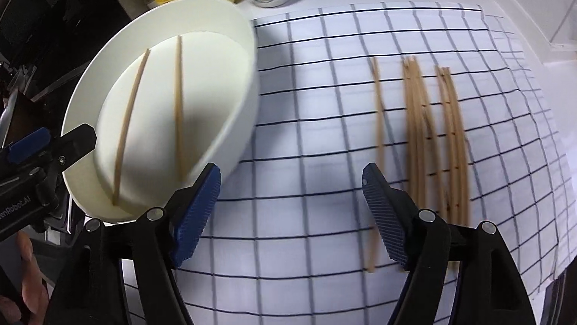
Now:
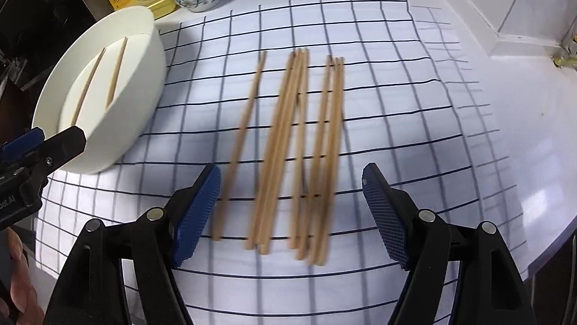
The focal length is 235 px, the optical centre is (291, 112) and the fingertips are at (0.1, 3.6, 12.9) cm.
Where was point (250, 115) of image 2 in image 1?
[383, 131]
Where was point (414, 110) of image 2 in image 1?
[508, 118]
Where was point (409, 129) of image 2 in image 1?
[508, 137]
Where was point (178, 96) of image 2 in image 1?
[284, 111]
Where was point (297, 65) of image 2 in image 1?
[413, 74]
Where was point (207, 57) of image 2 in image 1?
[305, 62]
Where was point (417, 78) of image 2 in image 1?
[505, 88]
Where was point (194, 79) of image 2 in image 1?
[298, 89]
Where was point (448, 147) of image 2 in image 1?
[533, 151]
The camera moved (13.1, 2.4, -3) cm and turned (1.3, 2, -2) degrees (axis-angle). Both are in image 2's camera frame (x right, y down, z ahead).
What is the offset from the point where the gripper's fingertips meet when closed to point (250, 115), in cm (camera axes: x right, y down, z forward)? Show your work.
In image 1: (383, 131)
Lens distortion: small
With the camera's turn undone = (383, 131) rotated by (-1.3, -2, 2) degrees = (373, 139)
Disparity in x = 373 - 250 = 123 px
Pixels from centre = 373 - 291 = 82 px
Depth = (focal length * move right - pixels from centre * move ahead) / disparity = (235 * 13.1 - 82 * (-3)) / 123 = (3078.5 - (-246)) / 123 = 3324.5 / 123 = 27.0 cm
Right of the camera = (x - centre x) * depth / focal length = (250 - 291) * 27.0 / 235 = -4.7 cm
Down from the camera = (y - centre y) * depth / focal length = (115 - 112) * 27.0 / 235 = 0.3 cm
Offset = (right, down, depth) - fingertips = (-4.7, 0.3, 27.0) - (0.1, 3.6, 12.9) = (-4.8, -3.3, 14.1) cm
Between the fingers? no
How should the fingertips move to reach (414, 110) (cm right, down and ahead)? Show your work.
In image 1: (508, 118)
Lens distortion: too large to triangulate
Estimated depth ~ 24.3 cm
Right of the camera ~ 14.2 cm
Down from the camera ~ -0.2 cm
Offset = (right, down, depth) - fingertips = (14.2, -0.2, 24.3) - (0.1, 3.6, 12.9) = (14.1, -3.8, 11.4) cm
Between the fingers? no
